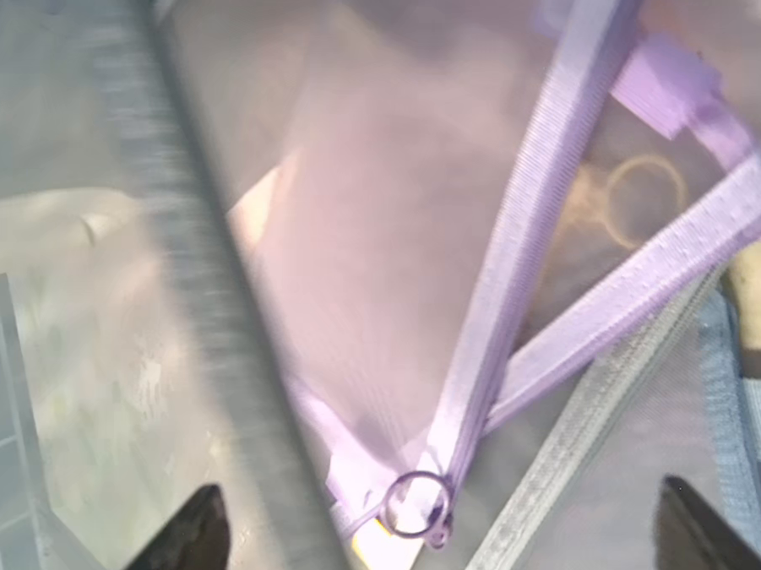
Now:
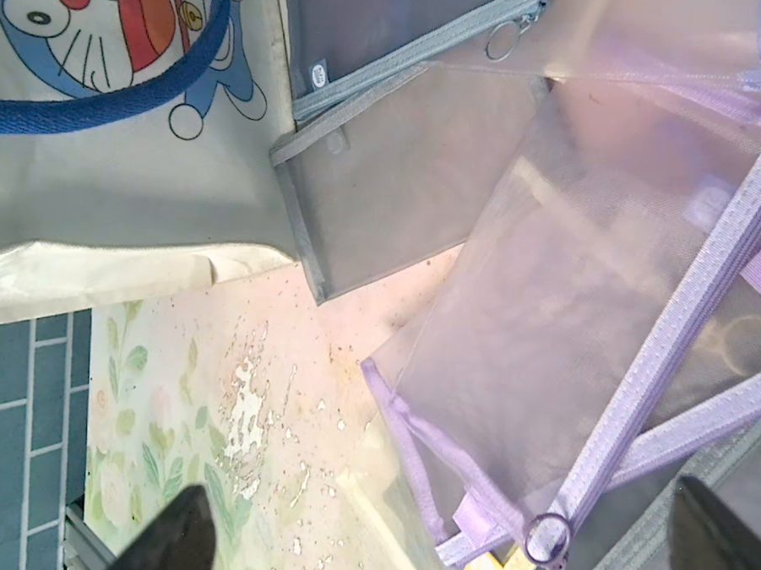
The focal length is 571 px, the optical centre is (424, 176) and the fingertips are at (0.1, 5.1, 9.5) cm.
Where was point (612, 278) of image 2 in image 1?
[454, 141]
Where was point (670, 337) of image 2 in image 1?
[525, 210]
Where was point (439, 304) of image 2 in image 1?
[278, 222]
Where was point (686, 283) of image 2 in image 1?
[538, 124]
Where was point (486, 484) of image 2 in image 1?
[351, 440]
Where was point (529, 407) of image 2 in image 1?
[386, 335]
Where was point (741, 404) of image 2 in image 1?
[631, 292]
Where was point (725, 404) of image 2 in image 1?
[611, 295]
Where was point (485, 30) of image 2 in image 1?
out of view
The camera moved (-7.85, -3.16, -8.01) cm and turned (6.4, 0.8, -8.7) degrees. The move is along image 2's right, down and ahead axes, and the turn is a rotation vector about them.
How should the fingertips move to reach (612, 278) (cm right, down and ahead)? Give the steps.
Same point in image 1: (454, 141)
Lens distortion: small
Corrected for the turn = (454, 141) rotated by (-6.4, -0.8, 8.7) degrees = (446, 209)
Parallax in x = 446 - 612 = -166 px
Pixels from centre = 446 - 424 = 22 px
Depth = (focal length * move right - pixels from centre * move ahead) / parallax = (571 * (-7.85) - 22 * (-8.01)) / (-166) = (-4482.35 - (-176.22)) / (-166) = -4306.13 / (-166) = 25.9 cm
Right of the camera ≈ 8.5 cm
Down from the camera ≈ 4.3 cm
Offset = (right, down, depth) - fingertips = (8.5, 4.3, 25.9) - (0.1, 5.1, 9.5) = (8.4, -0.8, 16.4) cm
Between the fingers? no
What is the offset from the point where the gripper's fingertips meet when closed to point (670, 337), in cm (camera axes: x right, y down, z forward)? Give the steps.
Same point in image 1: (525, 210)
Lens distortion: small
Corrected for the turn = (525, 210) rotated by (-6.4, -0.8, 8.7) degrees = (507, 289)
Parallax in x = 507 - 670 = -163 px
Pixels from centre = 507 - 424 = 83 px
Depth = (focal length * move right - pixels from centre * move ahead) / parallax = (571 * (-7.85) - 83 * (-8.01)) / (-163) = (-4482.35 - (-664.83)) / (-163) = -3817.52 / (-163) = 23.4 cm
Right of the camera ≈ 10.1 cm
Down from the camera ≈ 6.1 cm
Offset = (right, down, depth) - fingertips = (10.1, 6.1, 23.4) - (0.1, 5.1, 9.5) = (10.0, 1.0, 13.9) cm
Between the fingers? no
